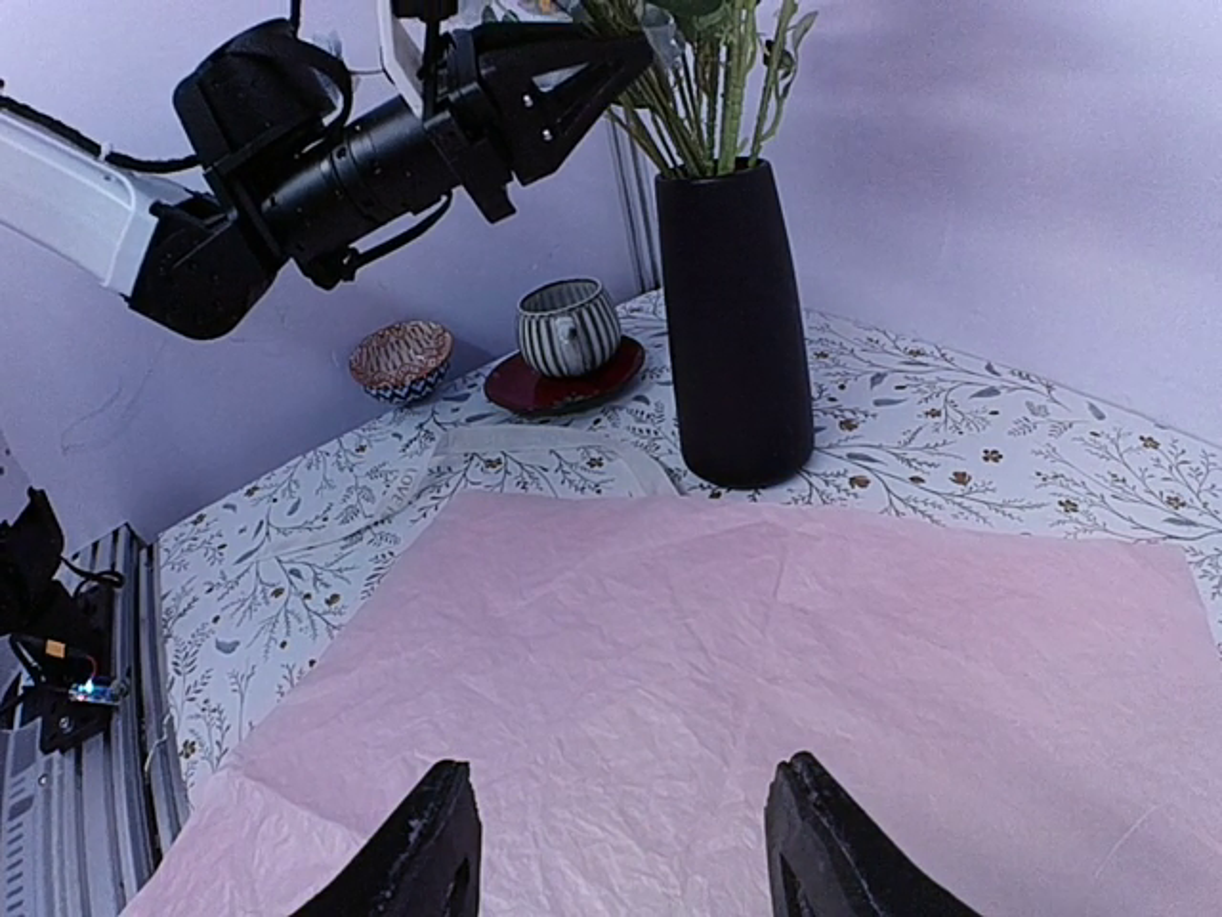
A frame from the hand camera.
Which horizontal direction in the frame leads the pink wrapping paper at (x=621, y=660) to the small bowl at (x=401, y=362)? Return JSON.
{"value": "left"}
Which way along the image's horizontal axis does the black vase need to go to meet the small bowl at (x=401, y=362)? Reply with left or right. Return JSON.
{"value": "left"}
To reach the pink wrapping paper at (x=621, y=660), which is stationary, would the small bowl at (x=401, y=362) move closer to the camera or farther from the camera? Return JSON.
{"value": "closer"}
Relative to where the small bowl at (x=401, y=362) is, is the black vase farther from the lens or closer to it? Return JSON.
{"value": "closer"}
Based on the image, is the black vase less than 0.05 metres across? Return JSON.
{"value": false}
